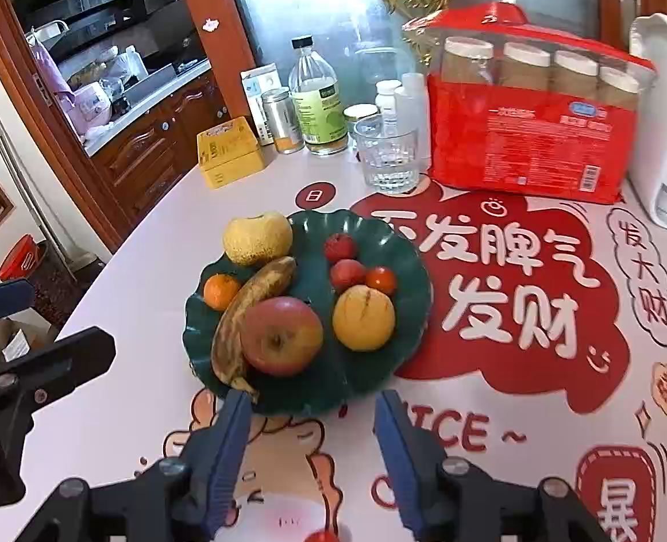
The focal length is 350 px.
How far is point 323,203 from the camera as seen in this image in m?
0.468

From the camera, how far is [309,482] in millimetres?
233

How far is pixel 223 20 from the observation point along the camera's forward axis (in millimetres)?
498

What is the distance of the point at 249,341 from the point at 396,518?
0.584 feet

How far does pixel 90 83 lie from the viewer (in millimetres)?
1134

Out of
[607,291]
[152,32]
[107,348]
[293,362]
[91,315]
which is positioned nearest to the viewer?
[107,348]

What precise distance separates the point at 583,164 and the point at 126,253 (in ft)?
2.192

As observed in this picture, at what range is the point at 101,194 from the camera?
1.048 metres

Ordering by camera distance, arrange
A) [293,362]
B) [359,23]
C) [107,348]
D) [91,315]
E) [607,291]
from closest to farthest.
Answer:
1. [107,348]
2. [293,362]
3. [607,291]
4. [91,315]
5. [359,23]

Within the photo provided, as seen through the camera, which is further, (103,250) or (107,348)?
(103,250)

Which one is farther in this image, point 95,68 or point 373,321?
point 95,68

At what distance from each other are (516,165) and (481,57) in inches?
5.57

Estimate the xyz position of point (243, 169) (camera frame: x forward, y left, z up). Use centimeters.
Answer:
(55.3, 14.6, 17.1)

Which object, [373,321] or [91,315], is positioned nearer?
[373,321]

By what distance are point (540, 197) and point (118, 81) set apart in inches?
62.99

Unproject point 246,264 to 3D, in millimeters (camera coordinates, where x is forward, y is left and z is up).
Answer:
(359, 91, 7)

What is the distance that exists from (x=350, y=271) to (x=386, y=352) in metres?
0.083

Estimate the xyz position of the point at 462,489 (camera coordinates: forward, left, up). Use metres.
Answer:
(0.065, -0.030, -0.049)

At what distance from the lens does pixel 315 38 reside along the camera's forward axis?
0.519m

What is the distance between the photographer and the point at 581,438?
0.691 ft

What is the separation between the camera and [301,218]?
408mm

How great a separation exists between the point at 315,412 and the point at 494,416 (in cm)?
14.5

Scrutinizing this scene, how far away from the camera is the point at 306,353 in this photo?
0.266 metres
